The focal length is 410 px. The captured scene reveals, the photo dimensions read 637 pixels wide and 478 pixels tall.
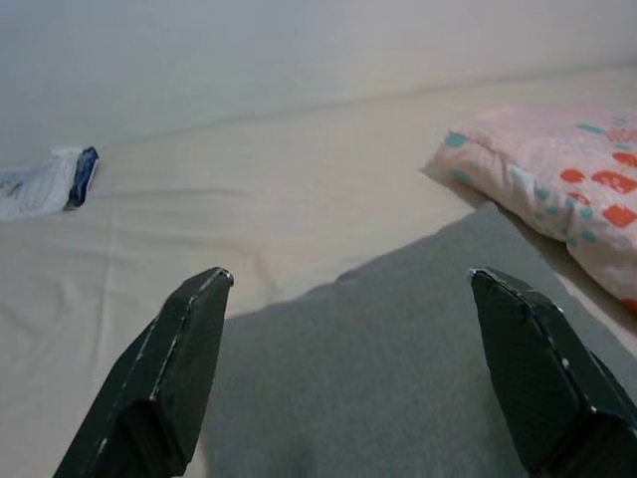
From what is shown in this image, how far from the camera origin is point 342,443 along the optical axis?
294 millimetres

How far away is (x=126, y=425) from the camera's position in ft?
0.21

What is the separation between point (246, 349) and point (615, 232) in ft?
1.35

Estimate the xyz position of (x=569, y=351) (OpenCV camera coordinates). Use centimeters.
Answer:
(4.6, 2.1, 7.4)

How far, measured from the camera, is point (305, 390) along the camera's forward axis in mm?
317

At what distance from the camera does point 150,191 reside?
0.75 m

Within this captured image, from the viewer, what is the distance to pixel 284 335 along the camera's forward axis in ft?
1.16

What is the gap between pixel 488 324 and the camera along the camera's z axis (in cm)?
10.2

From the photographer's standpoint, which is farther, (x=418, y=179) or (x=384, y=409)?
(x=418, y=179)

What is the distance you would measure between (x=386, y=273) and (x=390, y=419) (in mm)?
139

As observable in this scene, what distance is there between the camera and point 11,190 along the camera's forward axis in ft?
2.65

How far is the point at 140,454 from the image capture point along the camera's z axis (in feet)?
0.22

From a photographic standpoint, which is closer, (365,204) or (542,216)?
(542,216)

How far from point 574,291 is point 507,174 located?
6.67 inches

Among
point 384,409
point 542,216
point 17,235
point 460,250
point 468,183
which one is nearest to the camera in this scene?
point 384,409

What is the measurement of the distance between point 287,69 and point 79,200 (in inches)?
19.21

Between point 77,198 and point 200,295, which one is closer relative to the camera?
point 200,295

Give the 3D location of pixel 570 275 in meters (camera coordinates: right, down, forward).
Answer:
(0.316, 0.047, 0.511)

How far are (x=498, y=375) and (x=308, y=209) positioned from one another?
22.09 inches

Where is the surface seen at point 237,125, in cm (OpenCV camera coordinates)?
(-18.2, -24.2, 87.7)

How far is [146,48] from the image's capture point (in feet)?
2.53

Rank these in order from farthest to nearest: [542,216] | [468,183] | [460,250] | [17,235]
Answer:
[17,235] → [468,183] → [542,216] → [460,250]
